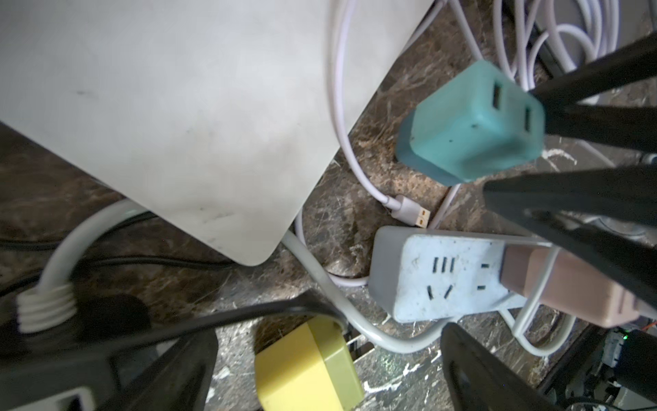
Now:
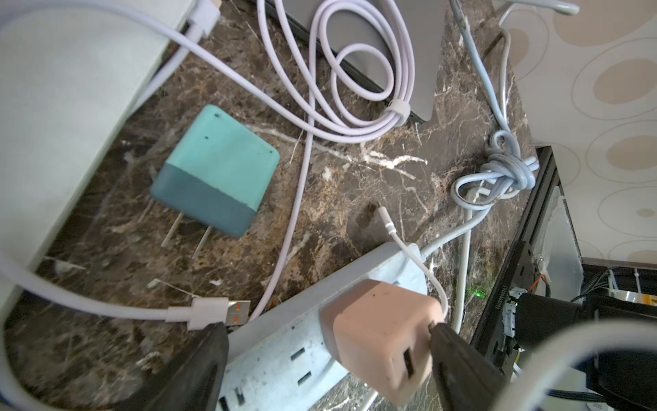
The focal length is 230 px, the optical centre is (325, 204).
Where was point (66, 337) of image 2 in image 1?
[322, 211]
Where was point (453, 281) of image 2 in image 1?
hidden
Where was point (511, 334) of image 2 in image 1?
[611, 364]
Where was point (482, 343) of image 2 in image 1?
[576, 360]
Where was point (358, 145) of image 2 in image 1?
hidden
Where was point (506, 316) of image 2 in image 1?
[610, 345]
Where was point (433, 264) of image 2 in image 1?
hidden
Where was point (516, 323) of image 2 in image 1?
[621, 355]
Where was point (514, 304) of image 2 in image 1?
[623, 336]
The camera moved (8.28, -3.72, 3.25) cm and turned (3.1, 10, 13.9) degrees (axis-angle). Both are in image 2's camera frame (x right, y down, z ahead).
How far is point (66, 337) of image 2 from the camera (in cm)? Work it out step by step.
Match in image 1: (322, 211)
Lens distortion: small, but non-square pixels can throw off triangulation
Depth ≈ 9.3 cm
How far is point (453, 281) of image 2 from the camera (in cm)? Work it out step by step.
Match in image 1: hidden, so can't triangulate
Depth ≈ 24.3 cm
